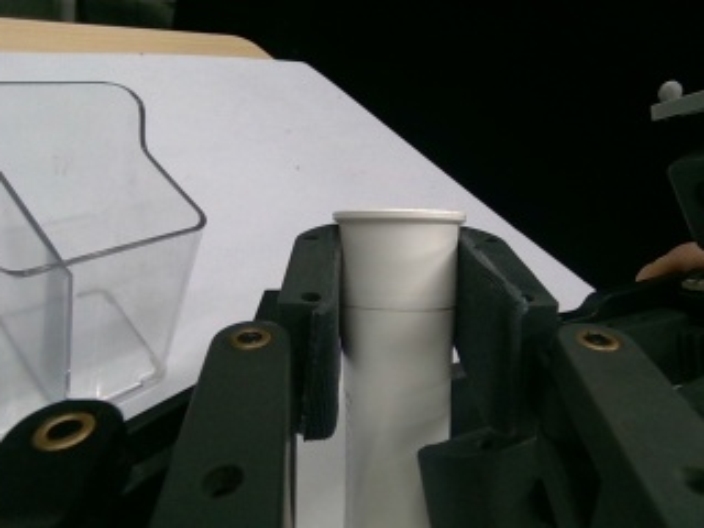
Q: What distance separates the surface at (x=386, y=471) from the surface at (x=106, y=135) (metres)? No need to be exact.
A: Around 0.14 metres
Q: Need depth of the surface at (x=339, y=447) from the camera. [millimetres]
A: Around 212 millimetres
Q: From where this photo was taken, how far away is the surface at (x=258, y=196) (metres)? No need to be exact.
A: Around 0.32 metres
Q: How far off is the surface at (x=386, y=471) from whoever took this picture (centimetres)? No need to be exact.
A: Around 9 centimetres
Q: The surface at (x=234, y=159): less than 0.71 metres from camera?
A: Yes
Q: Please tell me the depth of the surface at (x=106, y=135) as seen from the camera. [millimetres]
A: Around 165 millimetres
